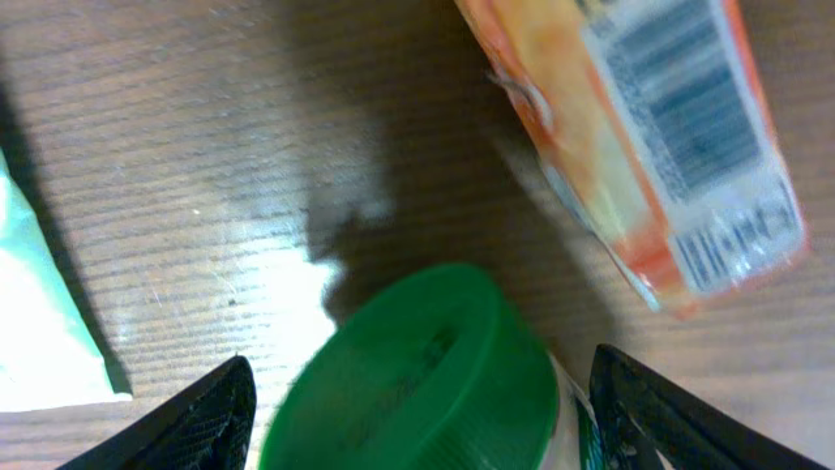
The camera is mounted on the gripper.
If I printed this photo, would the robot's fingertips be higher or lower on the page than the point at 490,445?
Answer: higher
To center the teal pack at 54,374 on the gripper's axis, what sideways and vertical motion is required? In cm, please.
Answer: left 12 centimeters / down 3 centimeters
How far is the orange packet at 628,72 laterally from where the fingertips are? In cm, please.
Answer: right 3 centimeters
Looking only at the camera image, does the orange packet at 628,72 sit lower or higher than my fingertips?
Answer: higher
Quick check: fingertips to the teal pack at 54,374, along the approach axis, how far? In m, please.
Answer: ~0.03 meters
